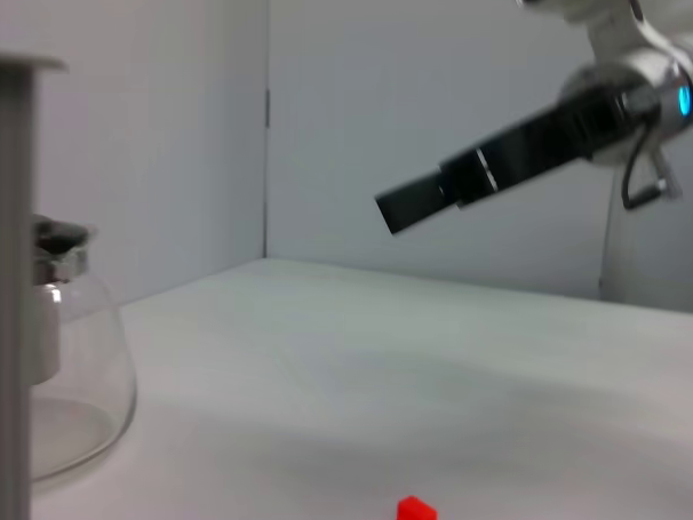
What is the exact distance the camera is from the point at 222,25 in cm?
73.1

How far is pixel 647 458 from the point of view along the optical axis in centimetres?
38.9

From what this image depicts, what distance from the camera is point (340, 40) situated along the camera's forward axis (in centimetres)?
79.1

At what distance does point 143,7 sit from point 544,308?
0.47 meters

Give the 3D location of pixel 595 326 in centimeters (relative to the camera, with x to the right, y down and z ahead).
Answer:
(22.5, 6.0, 63.6)

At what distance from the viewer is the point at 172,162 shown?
0.68 meters

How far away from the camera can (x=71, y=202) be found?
56.7 centimetres

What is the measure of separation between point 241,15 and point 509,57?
0.951 ft

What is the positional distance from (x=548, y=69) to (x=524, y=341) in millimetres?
306

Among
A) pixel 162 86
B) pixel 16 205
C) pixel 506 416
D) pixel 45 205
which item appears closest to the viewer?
pixel 16 205

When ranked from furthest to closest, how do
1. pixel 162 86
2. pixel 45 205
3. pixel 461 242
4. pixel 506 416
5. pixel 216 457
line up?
pixel 461 242 → pixel 162 86 → pixel 45 205 → pixel 506 416 → pixel 216 457

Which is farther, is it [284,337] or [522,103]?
[522,103]

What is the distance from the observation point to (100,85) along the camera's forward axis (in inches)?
22.89

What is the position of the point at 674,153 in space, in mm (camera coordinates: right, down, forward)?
(333, -108, 720)

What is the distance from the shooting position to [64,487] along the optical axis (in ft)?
1.11

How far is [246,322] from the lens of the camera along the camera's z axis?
1.979 feet

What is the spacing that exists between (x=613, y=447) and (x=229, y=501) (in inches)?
8.64

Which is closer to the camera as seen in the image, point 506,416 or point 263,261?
point 506,416

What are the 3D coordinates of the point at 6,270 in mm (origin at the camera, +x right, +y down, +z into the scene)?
(-92, 3, 190)

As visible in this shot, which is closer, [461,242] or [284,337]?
[284,337]

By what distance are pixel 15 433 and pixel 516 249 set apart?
0.64 m

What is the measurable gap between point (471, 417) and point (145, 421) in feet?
0.65

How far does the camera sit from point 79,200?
575mm
